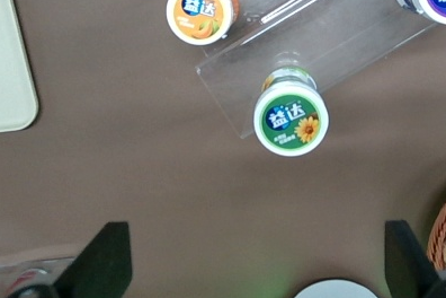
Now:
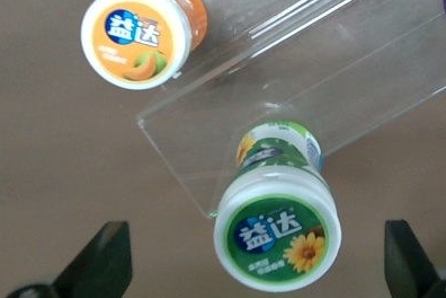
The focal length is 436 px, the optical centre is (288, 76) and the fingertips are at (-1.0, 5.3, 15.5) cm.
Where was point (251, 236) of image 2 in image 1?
[276, 119]
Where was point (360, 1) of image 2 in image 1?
out of view
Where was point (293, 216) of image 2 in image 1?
[300, 106]
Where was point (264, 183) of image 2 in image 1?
[282, 87]
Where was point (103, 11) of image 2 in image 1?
out of view
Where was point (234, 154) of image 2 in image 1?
[260, 89]
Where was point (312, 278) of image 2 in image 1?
[311, 147]
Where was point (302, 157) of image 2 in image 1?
[304, 82]
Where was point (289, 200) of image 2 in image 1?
[298, 96]
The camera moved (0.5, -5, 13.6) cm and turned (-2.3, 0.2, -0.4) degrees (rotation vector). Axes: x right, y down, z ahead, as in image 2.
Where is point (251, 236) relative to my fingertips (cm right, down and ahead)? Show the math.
In image 1: (276, 119)
Lens distortion: small
Corrected for the turn = (276, 119) rotated by (2.3, -0.2, 0.4) degrees = (274, 101)
Parallax in y = 101 - 236 = -135 px
Pixels from centre = 101 - 76 = 25 px
Depth = (focal length * move down - pixels from centre * move ahead) / parallax = (436 * (-5) - 25 * 13.6) / (-135) = (-2180 - 340) / (-135) = -2520 / (-135) = 18.7 cm
Right of the camera = (x - centre x) * depth / focal length = (251 - 288) * 18.7 / 436 = -1.6 cm
Down from the camera = (y - centre y) * depth / focal length = (236 - 76) * 18.7 / 436 = 6.9 cm
Offset = (right, down, depth) - fingertips = (-1.6, 6.9, 18.7) - (-1.0, 5.3, 15.5) = (-0.6, 1.6, 3.2) cm
Between the fingers? no
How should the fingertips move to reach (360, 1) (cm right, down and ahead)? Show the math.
In image 1: out of view, so can't triangulate
Estimated depth ~ 24.7 cm
Right of the camera = (x - centre x) * depth / focal length = (360 - 288) * 24.7 / 436 = 4.1 cm
Down from the camera = (y - centre y) * depth / focal length = (1 - 76) * 24.7 / 436 = -4.2 cm
Offset = (right, down, depth) - fingertips = (4.1, -4.2, 24.7) - (-1.0, 5.3, 15.5) = (5.1, -9.5, 9.2) cm
Between the fingers? no
